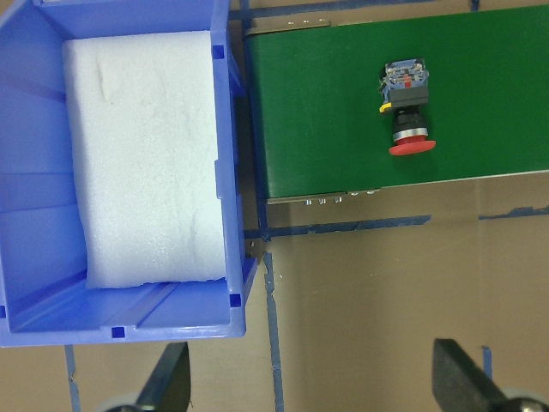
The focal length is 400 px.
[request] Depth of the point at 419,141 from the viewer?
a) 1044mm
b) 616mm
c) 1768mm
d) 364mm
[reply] d
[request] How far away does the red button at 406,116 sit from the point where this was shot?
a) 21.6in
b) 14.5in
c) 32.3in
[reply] b
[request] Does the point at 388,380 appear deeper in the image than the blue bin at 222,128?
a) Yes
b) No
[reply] a
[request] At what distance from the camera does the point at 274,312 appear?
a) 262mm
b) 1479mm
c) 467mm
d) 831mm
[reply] c
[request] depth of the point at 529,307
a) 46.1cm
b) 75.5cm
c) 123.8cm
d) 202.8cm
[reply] a
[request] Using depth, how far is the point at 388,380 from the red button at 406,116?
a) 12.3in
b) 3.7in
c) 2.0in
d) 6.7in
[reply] a
